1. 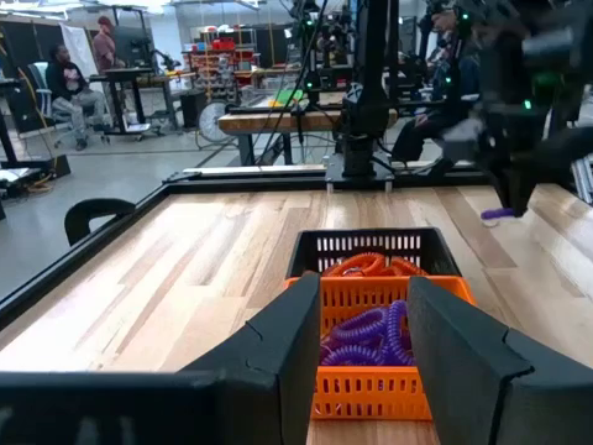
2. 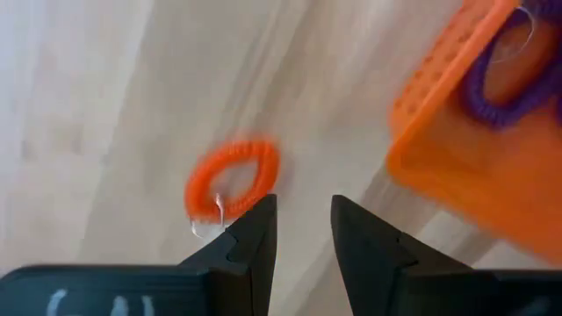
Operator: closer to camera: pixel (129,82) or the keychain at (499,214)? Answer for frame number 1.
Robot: the keychain at (499,214)
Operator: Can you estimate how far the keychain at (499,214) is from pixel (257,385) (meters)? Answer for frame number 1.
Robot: 0.53m
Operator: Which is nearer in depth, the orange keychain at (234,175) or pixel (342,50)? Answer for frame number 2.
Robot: pixel (342,50)
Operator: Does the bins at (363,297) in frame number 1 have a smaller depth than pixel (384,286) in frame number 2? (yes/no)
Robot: no
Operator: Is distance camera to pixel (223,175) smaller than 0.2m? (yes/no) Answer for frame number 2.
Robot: yes
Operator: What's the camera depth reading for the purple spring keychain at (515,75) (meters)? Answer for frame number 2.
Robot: 0.12m
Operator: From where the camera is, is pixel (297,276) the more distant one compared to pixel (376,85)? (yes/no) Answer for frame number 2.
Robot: yes
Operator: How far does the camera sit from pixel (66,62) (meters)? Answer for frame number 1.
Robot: 4.22m
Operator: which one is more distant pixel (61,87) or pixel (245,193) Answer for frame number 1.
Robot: pixel (61,87)
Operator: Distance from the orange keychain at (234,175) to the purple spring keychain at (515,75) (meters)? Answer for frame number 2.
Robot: 0.14m
